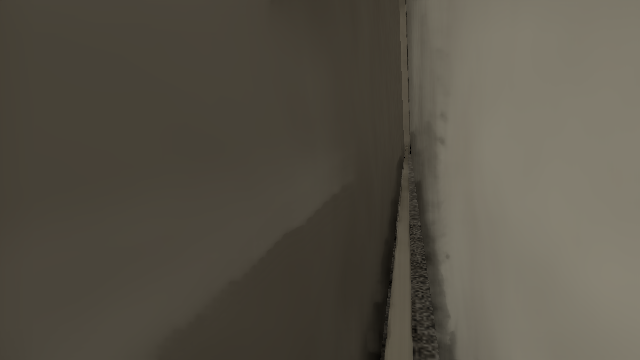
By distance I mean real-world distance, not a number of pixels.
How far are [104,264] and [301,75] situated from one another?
0.792 feet

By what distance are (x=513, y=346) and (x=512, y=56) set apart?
0.691 ft

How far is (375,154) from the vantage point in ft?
3.086

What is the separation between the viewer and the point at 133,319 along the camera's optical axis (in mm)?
110

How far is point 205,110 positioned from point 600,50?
170 millimetres

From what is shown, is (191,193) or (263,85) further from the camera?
(263,85)

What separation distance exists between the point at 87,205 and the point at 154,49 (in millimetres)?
68

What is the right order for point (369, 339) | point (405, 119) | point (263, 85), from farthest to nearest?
1. point (405, 119)
2. point (369, 339)
3. point (263, 85)

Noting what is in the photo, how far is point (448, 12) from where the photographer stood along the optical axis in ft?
1.612

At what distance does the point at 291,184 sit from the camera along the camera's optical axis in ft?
0.856

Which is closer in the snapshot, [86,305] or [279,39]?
[86,305]

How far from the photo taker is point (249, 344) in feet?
0.611

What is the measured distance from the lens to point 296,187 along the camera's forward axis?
272 mm

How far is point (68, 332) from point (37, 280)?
0.76 inches

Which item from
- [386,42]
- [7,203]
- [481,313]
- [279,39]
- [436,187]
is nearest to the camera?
[7,203]

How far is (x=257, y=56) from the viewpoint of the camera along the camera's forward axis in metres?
0.208

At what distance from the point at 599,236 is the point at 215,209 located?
171 mm

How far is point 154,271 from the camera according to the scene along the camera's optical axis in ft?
0.391

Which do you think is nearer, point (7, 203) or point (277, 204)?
point (7, 203)

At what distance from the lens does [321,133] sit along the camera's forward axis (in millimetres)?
357

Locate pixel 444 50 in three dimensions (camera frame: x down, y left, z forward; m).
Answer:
(-0.242, -0.233, 0.556)

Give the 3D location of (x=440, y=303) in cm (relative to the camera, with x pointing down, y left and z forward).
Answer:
(33.1, -32.3, 79.6)

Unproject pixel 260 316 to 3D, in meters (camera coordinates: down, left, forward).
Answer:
(0.092, 0.040, 0.201)
